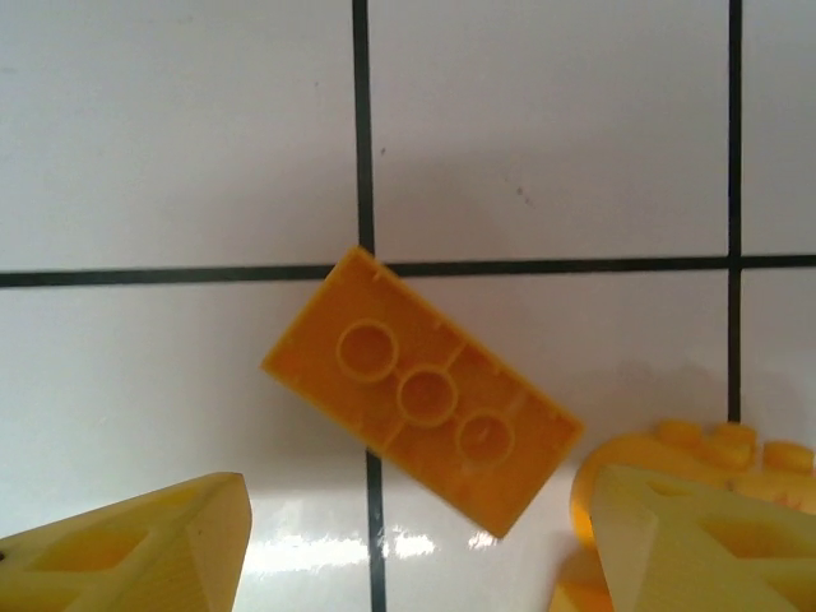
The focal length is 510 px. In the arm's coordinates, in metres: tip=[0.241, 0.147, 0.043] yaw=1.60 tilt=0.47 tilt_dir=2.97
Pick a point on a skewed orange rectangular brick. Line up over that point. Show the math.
Skewed orange rectangular brick: pixel (421, 389)
Spot straight below the gripper: (411, 472)
Error right in the picture ≈ 0.002 m
Error up in the picture ≈ 0.017 m
Picture right, in the arm's axes = (cos(yaw), sin(yaw)) = (cos(1.60), sin(1.60)) = (-0.029, 1.000)
Picture up, in the arm's axes = (-sin(yaw), cos(yaw)) = (-1.000, -0.029)
Move = error right × picture right + error up × picture up = 0.002 × (-0.029, 1.000) + 0.017 × (-1.000, -0.029) = (-0.017, 0.002) m
Goal = tip + move = (0.241, 0.147) + (-0.017, 0.002) = (0.224, 0.149) m
Length of the move = √((-0.017)² + 0.002²) = 0.017 m
Lined up to begin with (within 0.02 m)? 0.017 < 0.02, so yes
